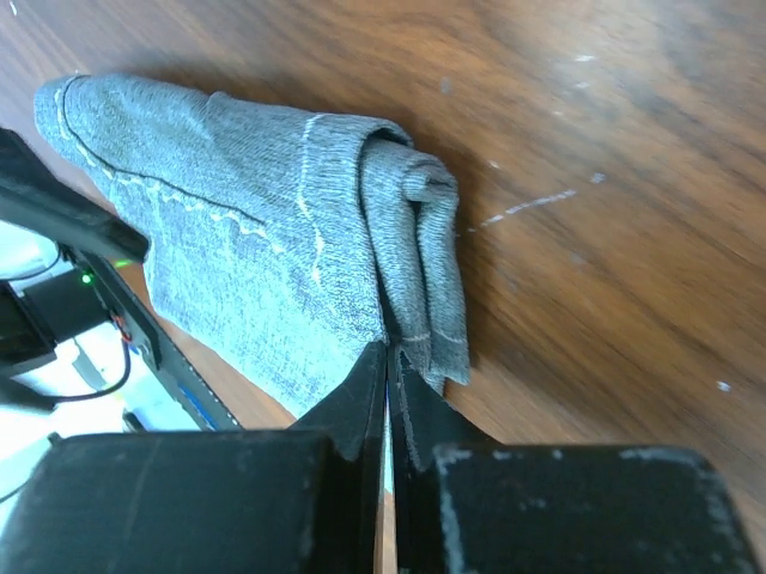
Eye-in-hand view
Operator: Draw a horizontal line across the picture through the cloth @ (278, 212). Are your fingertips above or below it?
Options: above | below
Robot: below
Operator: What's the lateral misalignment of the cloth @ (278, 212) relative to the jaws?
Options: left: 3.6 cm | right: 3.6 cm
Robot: left: 3.6 cm
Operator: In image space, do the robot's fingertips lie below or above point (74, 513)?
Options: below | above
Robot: above
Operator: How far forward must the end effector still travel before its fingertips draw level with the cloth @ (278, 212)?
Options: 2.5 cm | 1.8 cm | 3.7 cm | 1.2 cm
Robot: 3.7 cm
